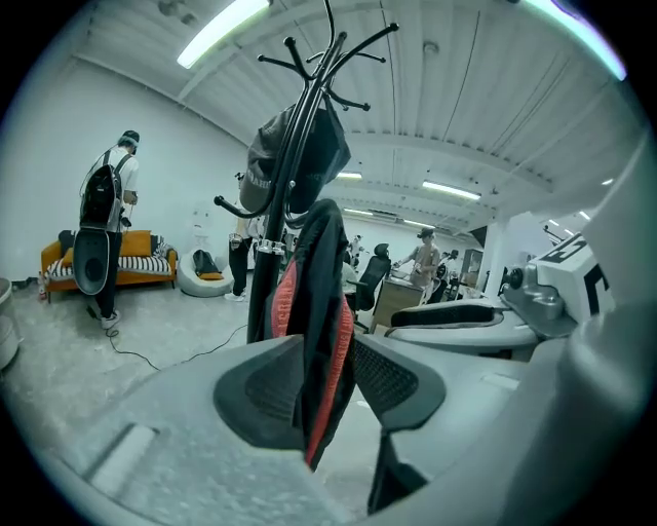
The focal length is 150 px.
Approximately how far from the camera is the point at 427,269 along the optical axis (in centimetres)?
219.6

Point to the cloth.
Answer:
(320,308)

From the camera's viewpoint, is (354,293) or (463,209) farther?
(463,209)

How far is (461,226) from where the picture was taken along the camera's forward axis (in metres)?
3.956

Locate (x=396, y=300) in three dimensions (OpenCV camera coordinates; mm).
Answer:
(814, 469, 1704)

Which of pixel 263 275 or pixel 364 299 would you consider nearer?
pixel 263 275

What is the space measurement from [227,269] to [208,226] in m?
0.826

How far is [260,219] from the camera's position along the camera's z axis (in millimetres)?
1830

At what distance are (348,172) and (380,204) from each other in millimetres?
2045

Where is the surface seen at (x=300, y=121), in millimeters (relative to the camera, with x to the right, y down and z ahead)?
(-55, -282, 248)

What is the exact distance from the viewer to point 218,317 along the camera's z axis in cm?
143.7

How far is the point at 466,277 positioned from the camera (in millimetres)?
3393

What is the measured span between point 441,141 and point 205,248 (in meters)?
4.081

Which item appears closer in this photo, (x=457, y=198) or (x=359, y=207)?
(x=457, y=198)

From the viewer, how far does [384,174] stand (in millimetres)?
3144

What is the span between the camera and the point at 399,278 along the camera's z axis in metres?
2.145

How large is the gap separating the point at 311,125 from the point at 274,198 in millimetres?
168

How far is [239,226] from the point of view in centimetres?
174.2
